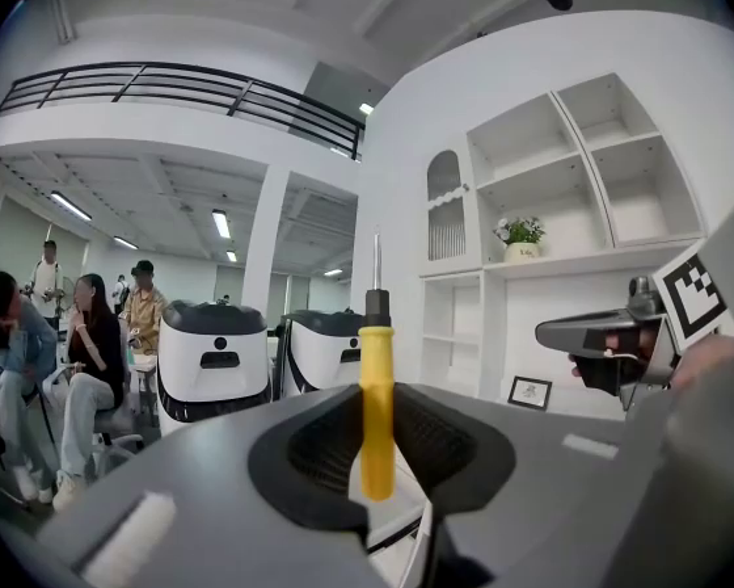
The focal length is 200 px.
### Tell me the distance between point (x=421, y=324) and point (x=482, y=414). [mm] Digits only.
783

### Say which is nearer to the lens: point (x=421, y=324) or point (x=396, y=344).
point (x=421, y=324)

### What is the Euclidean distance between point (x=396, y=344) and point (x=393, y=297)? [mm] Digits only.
336

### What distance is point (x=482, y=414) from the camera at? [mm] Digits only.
67

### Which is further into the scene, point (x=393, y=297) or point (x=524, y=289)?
point (x=393, y=297)

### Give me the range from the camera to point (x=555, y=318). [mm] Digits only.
570

